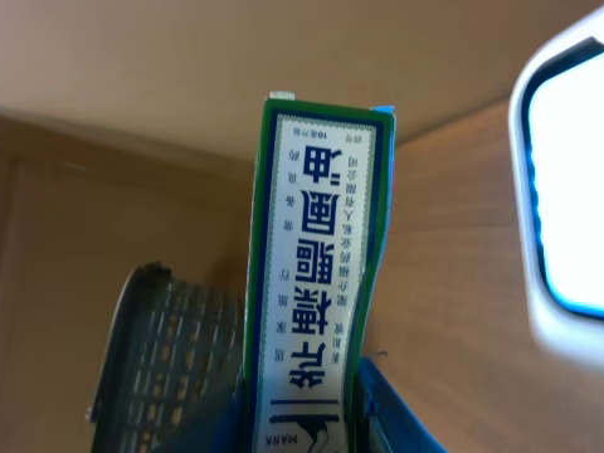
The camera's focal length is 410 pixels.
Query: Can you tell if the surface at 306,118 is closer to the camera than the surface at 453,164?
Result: yes
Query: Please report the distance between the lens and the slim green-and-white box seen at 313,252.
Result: about 7.9 centimetres
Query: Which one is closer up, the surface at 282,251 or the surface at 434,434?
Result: the surface at 282,251
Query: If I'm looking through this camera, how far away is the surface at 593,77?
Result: about 11.9 centimetres
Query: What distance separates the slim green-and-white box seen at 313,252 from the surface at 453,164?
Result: about 31.2 centimetres
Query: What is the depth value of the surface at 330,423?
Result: about 7.8 centimetres
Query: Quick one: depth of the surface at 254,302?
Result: about 7.9 centimetres
